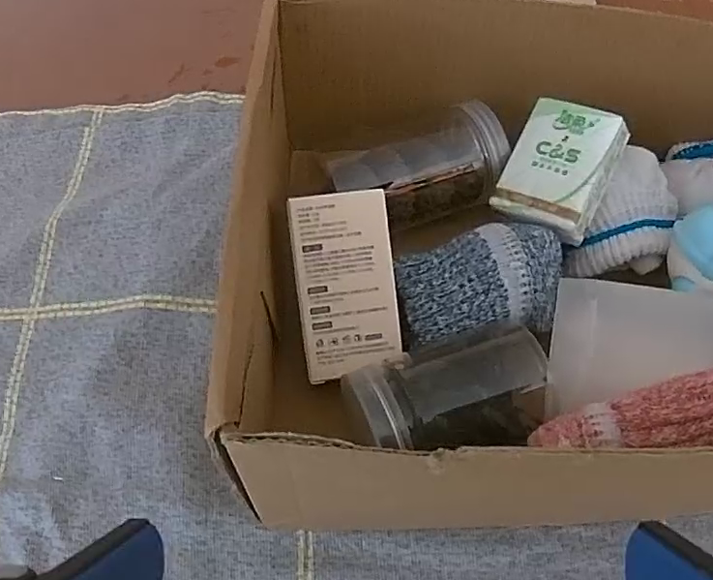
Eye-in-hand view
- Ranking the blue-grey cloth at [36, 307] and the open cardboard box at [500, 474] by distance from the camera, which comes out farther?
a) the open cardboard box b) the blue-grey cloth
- b
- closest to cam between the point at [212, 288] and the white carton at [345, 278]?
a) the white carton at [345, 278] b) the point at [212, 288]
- a
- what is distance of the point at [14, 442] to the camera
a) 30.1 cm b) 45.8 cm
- a
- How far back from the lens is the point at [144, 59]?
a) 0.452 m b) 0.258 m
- a
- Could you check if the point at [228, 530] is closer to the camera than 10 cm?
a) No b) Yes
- a
